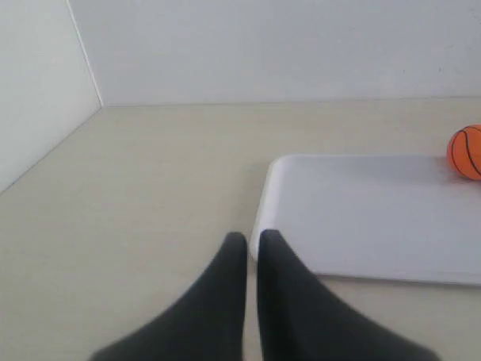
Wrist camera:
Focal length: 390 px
<question>Operator question: is the ball to the gripper's left in this view?
Options: Yes | No</question>
<answer>No</answer>
<question>What's the z-distance of the ball from the camera?
Options: 16.0 inches | 10.6 inches | 24.0 inches</question>
<answer>16.0 inches</answer>
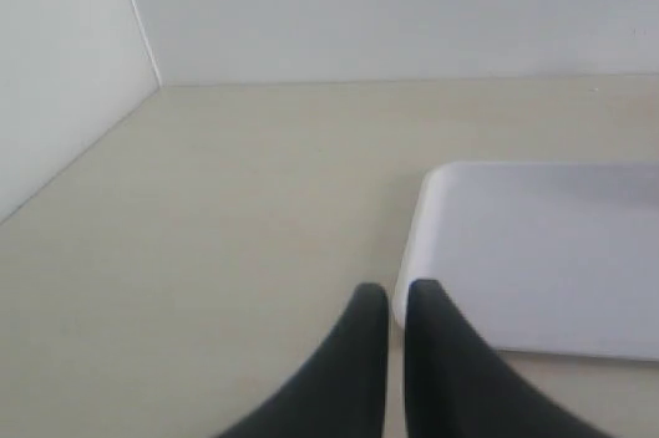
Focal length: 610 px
<question>Operator question: is the tray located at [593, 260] to the gripper's left in this view?
Options: No | Yes</question>
<answer>No</answer>
<question>What's the z-distance of the tray from the camera?
Options: 9.4 inches | 15.5 inches</question>
<answer>15.5 inches</answer>
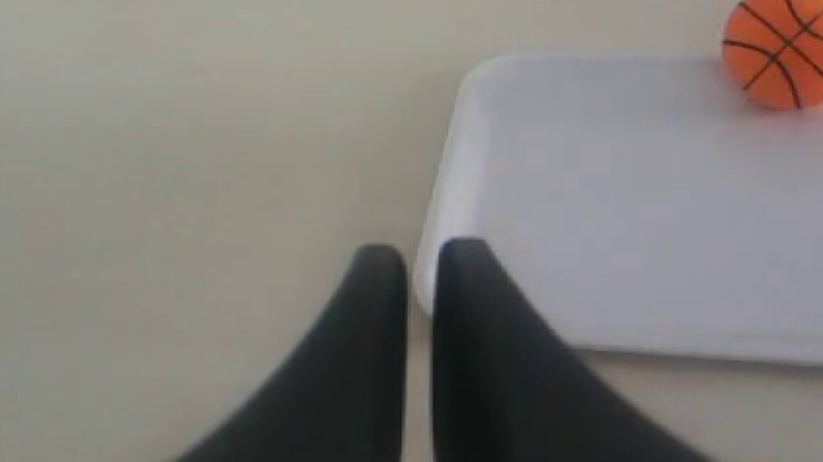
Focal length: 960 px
<question>Operator question: is the tray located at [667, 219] to the gripper's left in this view?
Options: No | Yes</question>
<answer>No</answer>
<question>What's the z-distance of the tray from the camera?
Options: 7.5 inches | 31.7 inches | 15.4 inches</question>
<answer>15.4 inches</answer>
